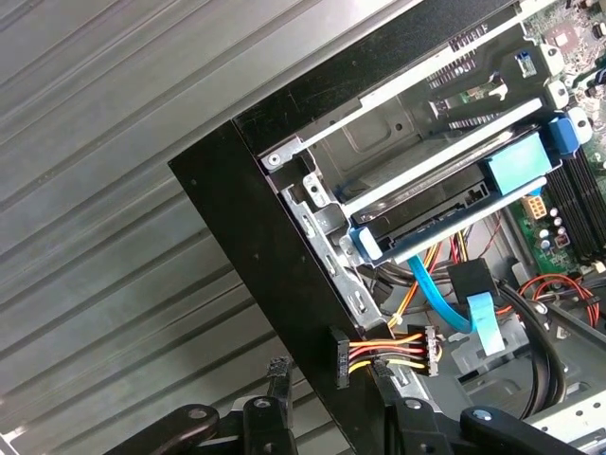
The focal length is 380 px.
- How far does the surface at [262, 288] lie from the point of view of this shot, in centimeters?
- The surface at [262, 288] sits about 17.7 centimeters away.
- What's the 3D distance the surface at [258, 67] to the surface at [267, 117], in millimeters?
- My estimate is 185 millimeters.
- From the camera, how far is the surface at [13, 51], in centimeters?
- Roughly 32.0 centimeters.
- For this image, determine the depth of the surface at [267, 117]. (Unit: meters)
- 0.161 meters or so.
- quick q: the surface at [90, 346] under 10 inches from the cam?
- No
